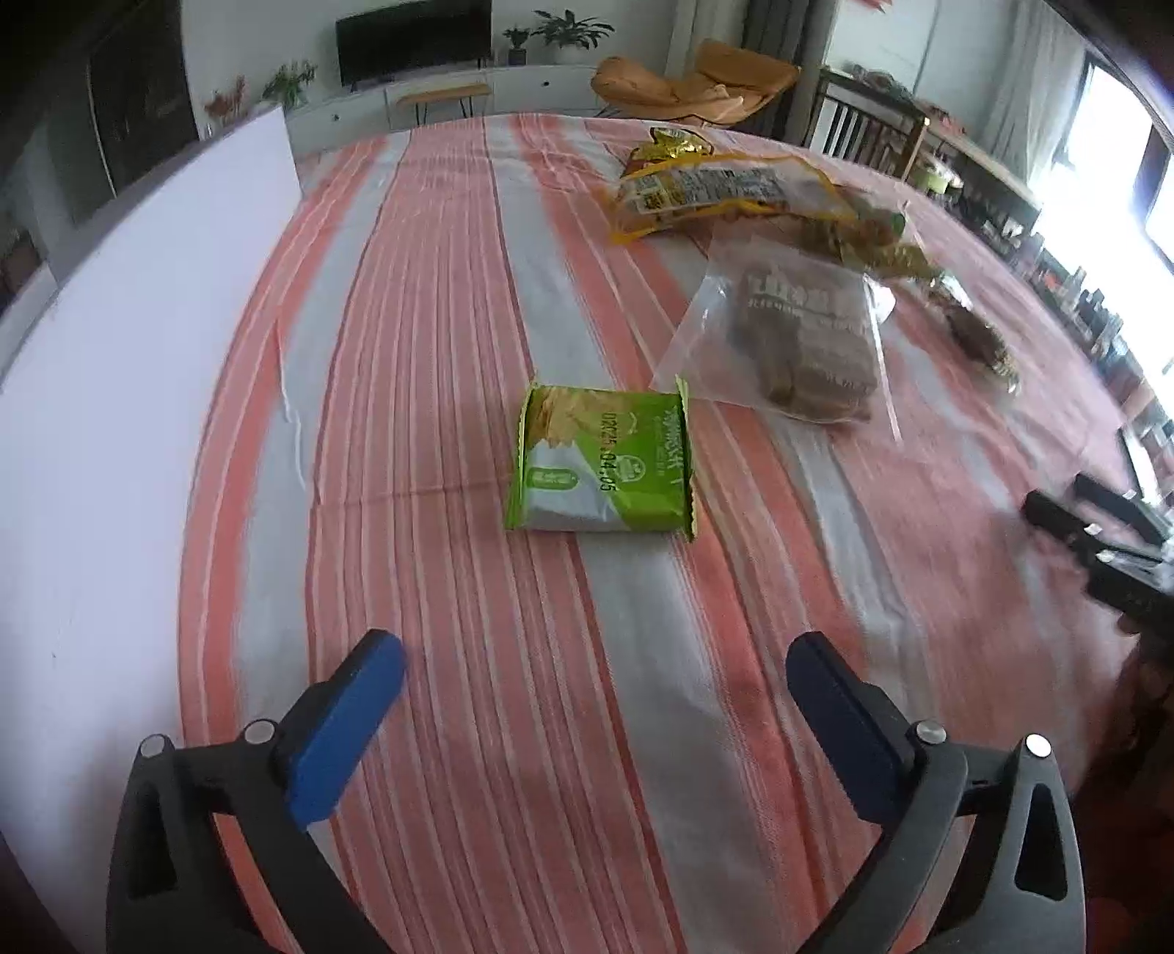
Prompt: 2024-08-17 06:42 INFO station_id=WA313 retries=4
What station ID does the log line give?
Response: WA313

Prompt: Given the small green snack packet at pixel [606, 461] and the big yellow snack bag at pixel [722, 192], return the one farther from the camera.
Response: the big yellow snack bag

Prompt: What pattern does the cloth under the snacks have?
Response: Stripes

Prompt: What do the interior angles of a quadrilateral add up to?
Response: The interior angles of a quadrilateral add up to 360 degrees.

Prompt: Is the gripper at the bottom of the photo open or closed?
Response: The gripper is open, with a wide gap between its two fingers.

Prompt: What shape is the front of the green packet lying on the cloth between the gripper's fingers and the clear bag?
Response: Roughly rectangular

